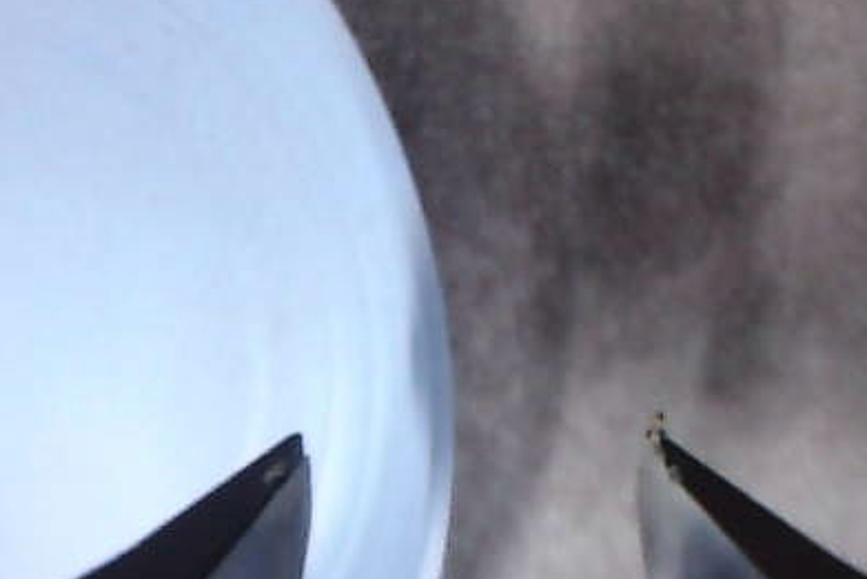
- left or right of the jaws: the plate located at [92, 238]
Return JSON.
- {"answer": "left"}
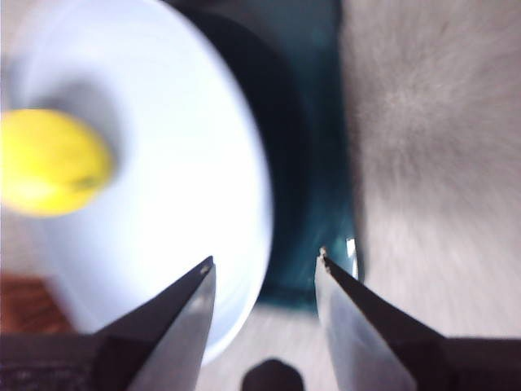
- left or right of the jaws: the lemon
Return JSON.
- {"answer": "left"}
